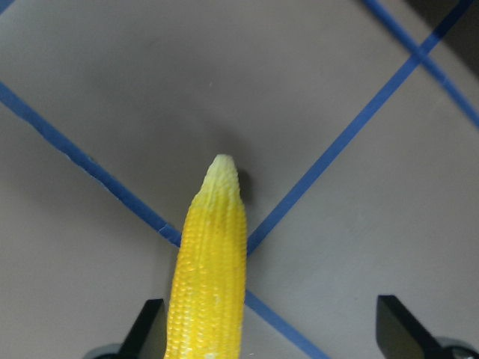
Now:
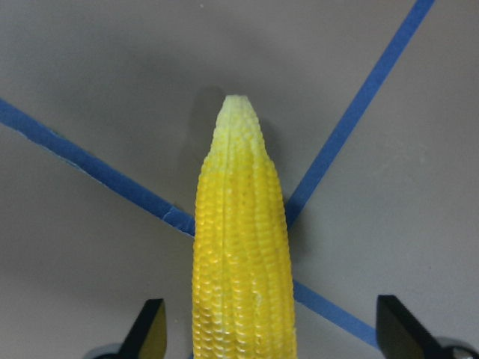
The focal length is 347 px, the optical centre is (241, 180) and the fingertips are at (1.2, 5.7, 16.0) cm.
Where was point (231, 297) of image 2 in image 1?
[198, 296]
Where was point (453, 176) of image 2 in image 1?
[382, 233]
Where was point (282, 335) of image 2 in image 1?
[230, 328]
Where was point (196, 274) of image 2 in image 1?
[176, 276]
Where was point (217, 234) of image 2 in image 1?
[195, 251]
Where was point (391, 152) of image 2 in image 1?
[336, 208]
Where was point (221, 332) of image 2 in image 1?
[187, 319]
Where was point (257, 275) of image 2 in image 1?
[218, 283]
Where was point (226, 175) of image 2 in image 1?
[208, 211]
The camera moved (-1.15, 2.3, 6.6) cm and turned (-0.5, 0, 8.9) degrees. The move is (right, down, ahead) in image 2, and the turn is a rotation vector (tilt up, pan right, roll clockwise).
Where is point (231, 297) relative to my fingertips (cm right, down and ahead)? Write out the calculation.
In image 1: (198, 296)
Lens distortion: small
With the camera's turn undone = (198, 296) rotated by (0.5, 0, -8.9) degrees = (216, 298)
Shift in x = 216 − 231 = -15 px
Pixels from centre = 216 − 241 = -25 px
Depth = (focal length × move right − pixels from centre × move ahead) / shift = (347 × (-1.15) − (-25) × 6.6) / (-15) = (-399.05 − (-165)) / (-15) = -234.05 / (-15) = 15.6 cm
Right of the camera = (x − centre x) × depth / focal length = (231 − 241) × 15.6 / 347 = -0.4 cm
Down from the camera = (y − centre y) × depth / focal length = (297 − 180) × 15.6 / 347 = 5.3 cm
From the fingertips = (right, down, depth) − fingertips = (-0.4, 5.3, 15.6) − (1.2, 5.7, 16.0) = (-1.6, -0.4, -0.4) cm
Between the fingers? yes
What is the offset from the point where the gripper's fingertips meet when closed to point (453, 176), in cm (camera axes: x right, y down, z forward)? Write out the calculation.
In image 1: (382, 233)
Lens distortion: small
With the camera's turn undone = (382, 233) rotated by (0.5, 0, -8.9) degrees = (388, 208)
Shift in x = 388 − 453 = -65 px
Pixels from centre = 388 − 241 = 147 px
Depth = (focal length × move right − pixels from centre × move ahead) / shift = (347 × (-1.15) − 147 × 6.6) / (-65) = (-399.05 − 970.2) / (-65) = -1369.25 / (-65) = 21.1 cm
Right of the camera = (x − centre x) × depth / focal length = (453 − 241) × 21.1 / 347 = 12.9 cm
Down from the camera = (y − centre y) × depth / focal length = (176 − 180) × 21.1 / 347 = -0.2 cm
From the fingertips = (right, down, depth) − fingertips = (12.9, -0.2, 21.1) − (1.2, 5.7, 16.0) = (11.7, -5.9, 5.1) cm
Between the fingers? no
